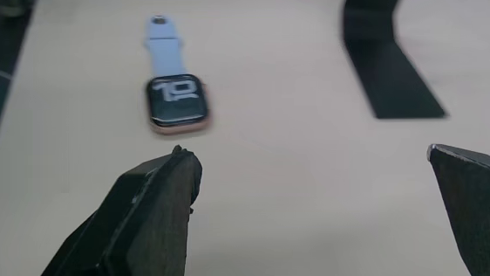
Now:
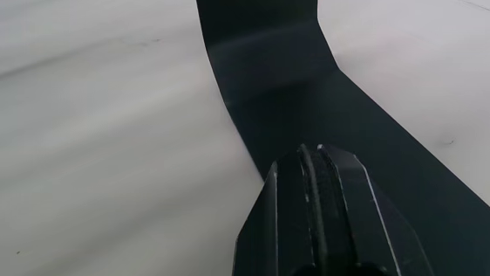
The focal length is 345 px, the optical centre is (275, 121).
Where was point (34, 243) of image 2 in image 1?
[266, 56]
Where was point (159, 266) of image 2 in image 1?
[312, 76]
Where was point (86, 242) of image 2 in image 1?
[285, 62]
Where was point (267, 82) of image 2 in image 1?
[362, 34]
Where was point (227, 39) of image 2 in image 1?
[350, 9]
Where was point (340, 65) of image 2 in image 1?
[397, 41]
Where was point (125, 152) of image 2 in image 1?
[296, 41]
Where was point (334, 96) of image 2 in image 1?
[390, 50]
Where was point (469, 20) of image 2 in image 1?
[474, 43]
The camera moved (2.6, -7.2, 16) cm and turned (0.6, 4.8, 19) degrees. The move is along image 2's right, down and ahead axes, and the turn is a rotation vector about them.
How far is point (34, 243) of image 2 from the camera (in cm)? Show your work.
In image 1: (266, 56)
Lens distortion: small
With the camera's turn undone = (266, 56) rotated by (-0.6, -4.8, -19) degrees = (217, 70)
Shift in x = 217 - 34 = 183 px
Pixels from centre = 217 - 275 = -58 px
Depth = (focal length · move right - pixels from centre · move ahead) / shift = (345 · 2.6 - (-58) · 16) / 183 = (897 - (-928)) / 183 = 1825 / 183 = 10.0 cm
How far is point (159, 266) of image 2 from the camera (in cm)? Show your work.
In image 1: (312, 76)
Lens distortion: small
With the camera's turn undone = (312, 76) rotated by (-0.6, -4.8, -19) degrees = (267, 75)
Shift in y = 75 - 266 = -191 px
Pixels from centre = 75 - 121 = -46 px
Depth = (focal length · move down - pixels from centre · move ahead) / shift = (345 · (-7.2) - (-46) · 16) / (-191) = (-2484 - (-736)) / (-191) = -1748 / (-191) = 9.2 cm
